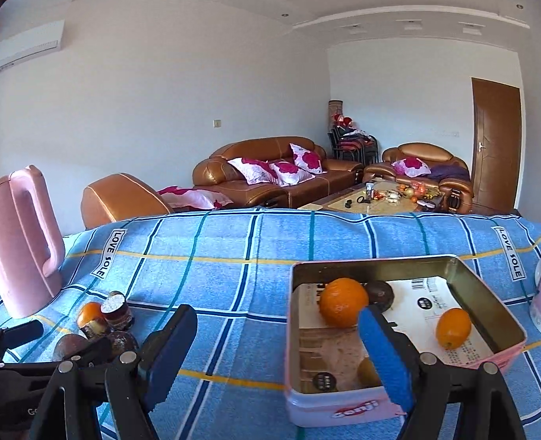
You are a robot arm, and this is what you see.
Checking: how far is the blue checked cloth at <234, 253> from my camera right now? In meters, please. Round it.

approx. 0.31 m

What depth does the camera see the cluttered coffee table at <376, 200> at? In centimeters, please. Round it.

approx. 160 cm

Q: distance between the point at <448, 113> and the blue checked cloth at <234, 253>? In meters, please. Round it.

approx. 4.17 m

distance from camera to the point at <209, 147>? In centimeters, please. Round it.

approx. 256 cm

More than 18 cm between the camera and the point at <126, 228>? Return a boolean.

true

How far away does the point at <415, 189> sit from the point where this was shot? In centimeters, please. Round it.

approx. 164 cm

